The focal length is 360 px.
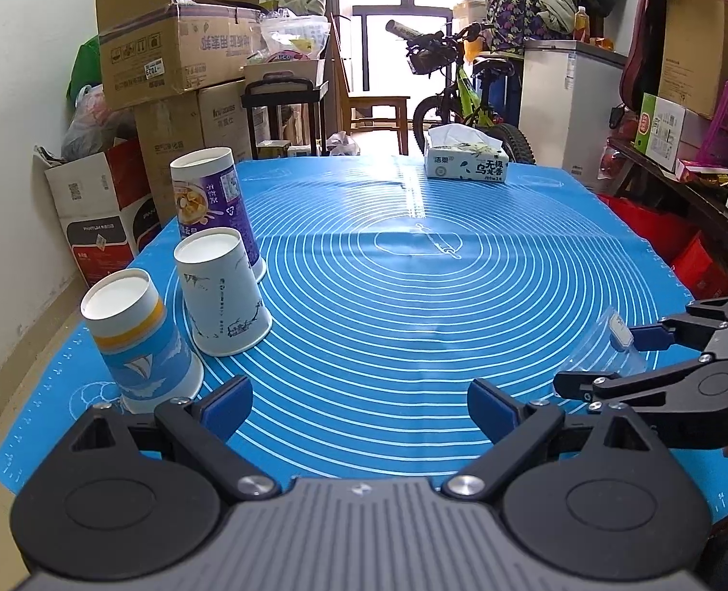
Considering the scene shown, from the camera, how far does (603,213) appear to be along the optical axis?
1.523ft

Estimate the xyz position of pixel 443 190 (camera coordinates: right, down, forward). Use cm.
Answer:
(11.7, -15.4, 50.6)

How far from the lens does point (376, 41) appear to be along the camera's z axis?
2464mm

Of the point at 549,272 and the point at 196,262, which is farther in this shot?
the point at 549,272

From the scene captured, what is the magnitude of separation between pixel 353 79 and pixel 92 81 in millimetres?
2371

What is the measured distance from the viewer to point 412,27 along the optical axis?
3.743 ft

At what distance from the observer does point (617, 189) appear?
1.002 meters

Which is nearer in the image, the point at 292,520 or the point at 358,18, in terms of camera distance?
the point at 292,520

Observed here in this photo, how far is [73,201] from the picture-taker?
83.9cm

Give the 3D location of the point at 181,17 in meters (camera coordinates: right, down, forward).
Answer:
(-0.403, -0.616, 0.536)

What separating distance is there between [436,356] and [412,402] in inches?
1.74

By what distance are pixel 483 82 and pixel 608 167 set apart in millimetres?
625

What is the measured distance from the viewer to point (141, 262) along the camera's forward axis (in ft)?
1.209

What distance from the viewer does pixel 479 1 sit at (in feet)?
5.763

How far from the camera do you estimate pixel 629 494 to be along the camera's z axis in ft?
0.148

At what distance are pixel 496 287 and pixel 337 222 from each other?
20.6cm

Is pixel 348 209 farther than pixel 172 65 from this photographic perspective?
No

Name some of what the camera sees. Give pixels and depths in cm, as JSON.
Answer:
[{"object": "tissue box", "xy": [465, 160], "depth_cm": 51.9}, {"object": "white cabinet", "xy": [569, 102], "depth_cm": 112.5}, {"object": "bicycle", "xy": [458, 78], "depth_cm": 125.9}]
